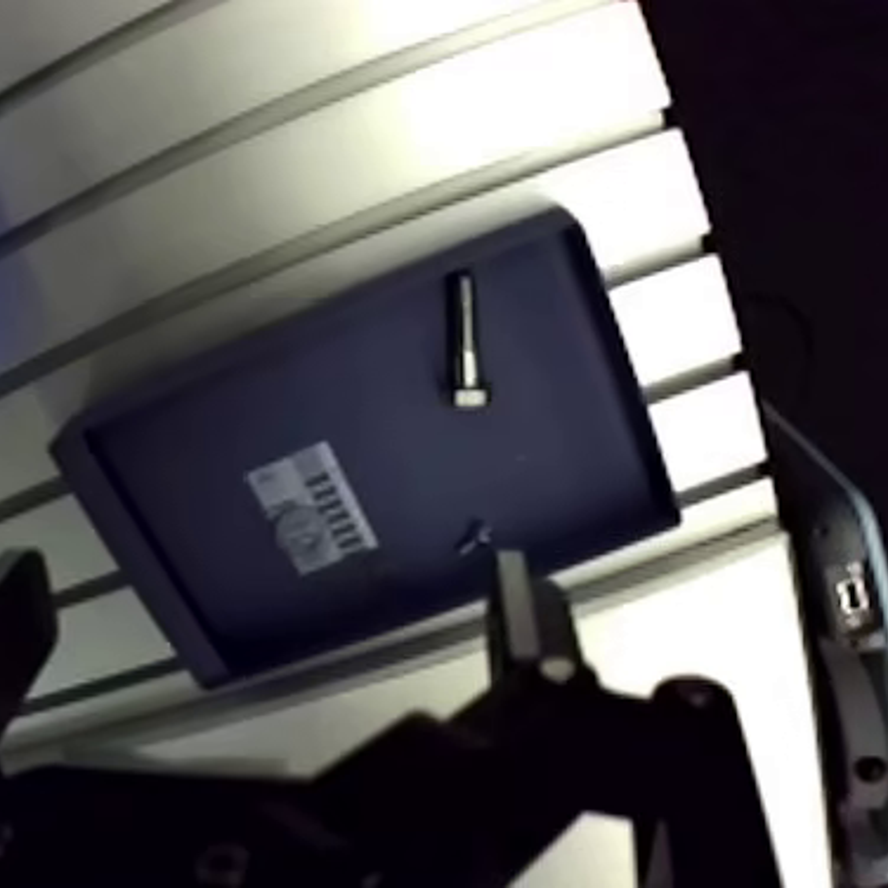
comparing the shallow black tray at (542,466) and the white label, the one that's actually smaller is the white label.
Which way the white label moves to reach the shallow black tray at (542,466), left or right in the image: right.
